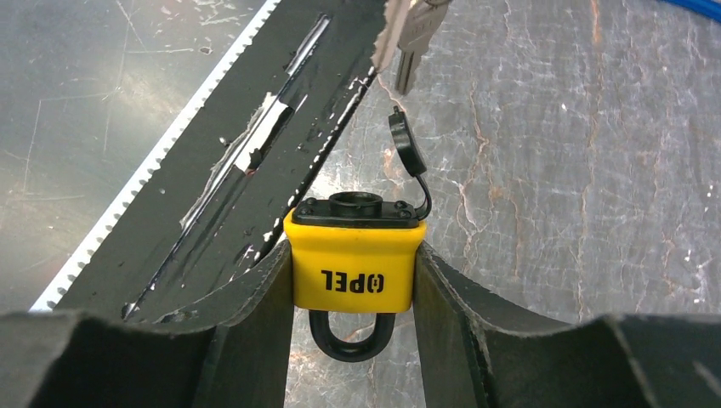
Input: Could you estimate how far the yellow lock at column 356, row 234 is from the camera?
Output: 12.1 cm.
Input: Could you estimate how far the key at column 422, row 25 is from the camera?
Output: 9.3 cm.
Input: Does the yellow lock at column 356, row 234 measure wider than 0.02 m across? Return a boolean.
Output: True
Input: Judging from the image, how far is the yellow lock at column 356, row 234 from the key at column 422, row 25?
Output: 6.4 cm.
